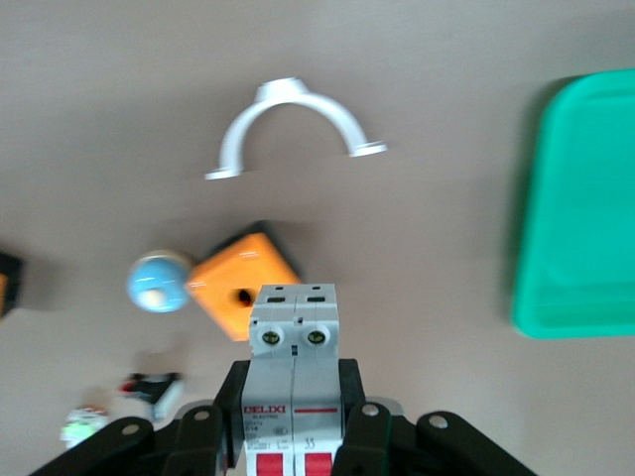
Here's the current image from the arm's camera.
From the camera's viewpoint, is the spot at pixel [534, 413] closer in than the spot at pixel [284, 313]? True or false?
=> False.
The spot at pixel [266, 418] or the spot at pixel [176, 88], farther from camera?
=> The spot at pixel [176, 88].
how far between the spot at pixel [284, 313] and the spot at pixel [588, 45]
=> 13 inches.
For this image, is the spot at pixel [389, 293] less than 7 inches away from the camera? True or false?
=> False.
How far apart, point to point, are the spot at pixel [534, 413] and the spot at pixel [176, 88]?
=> 22 inches.
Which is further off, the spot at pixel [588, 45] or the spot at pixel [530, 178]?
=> The spot at pixel [530, 178].
